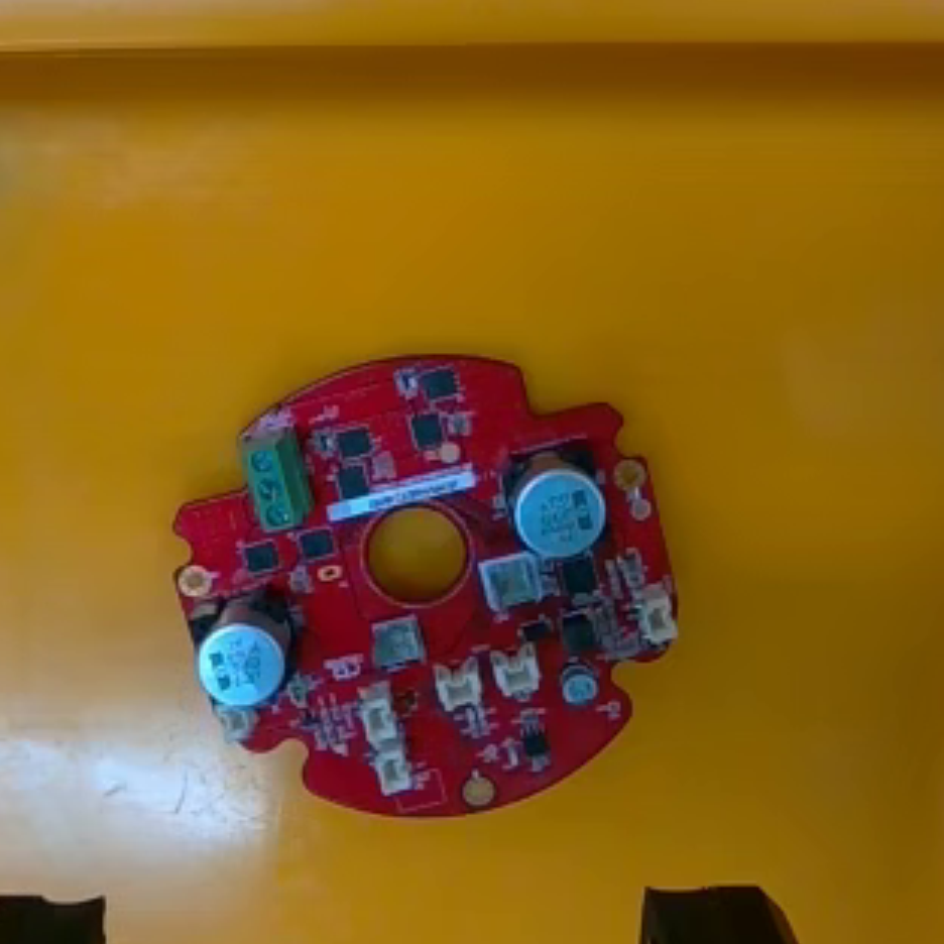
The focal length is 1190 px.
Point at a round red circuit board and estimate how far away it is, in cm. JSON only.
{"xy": [422, 576], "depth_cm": 22.9}
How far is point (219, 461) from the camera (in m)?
0.23
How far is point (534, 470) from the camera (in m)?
0.21
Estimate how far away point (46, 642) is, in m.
0.24
